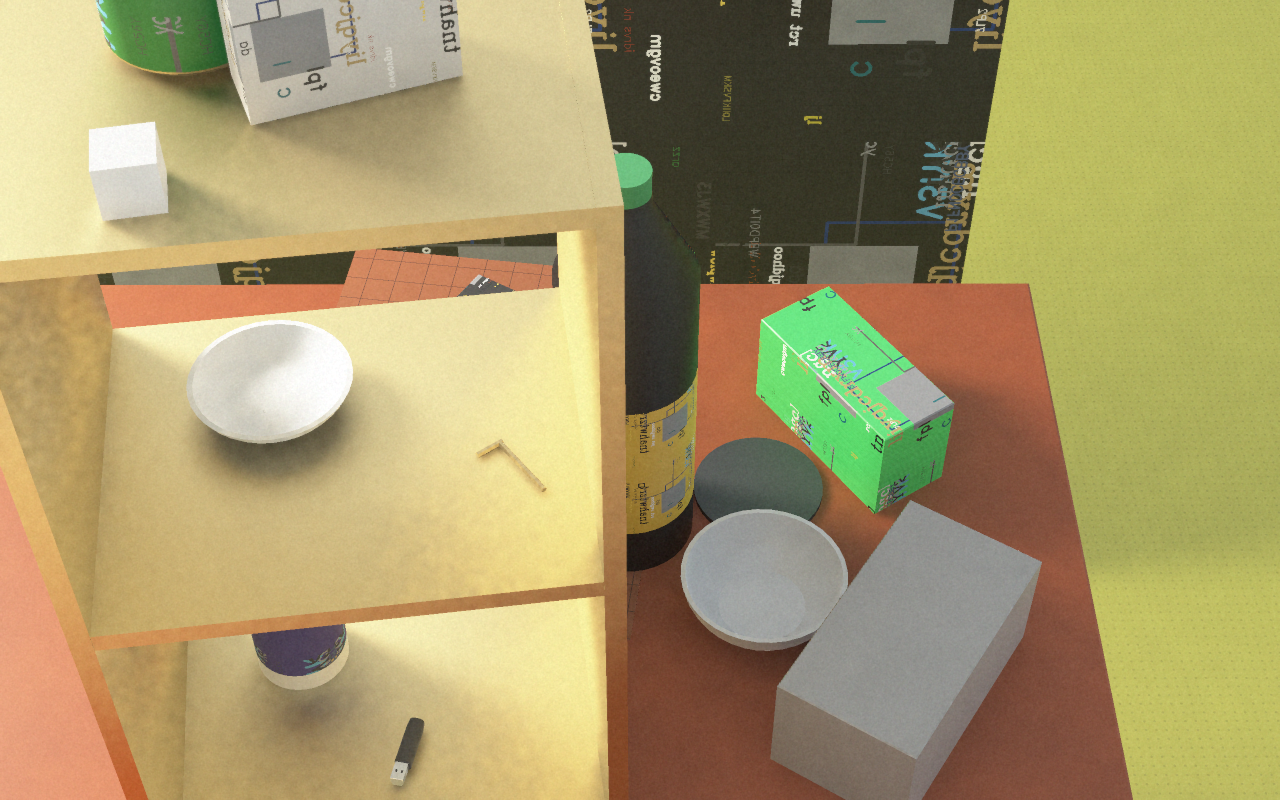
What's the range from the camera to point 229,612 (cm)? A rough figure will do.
93 cm

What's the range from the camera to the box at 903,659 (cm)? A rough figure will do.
113 cm

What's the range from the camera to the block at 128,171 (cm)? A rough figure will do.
74 cm

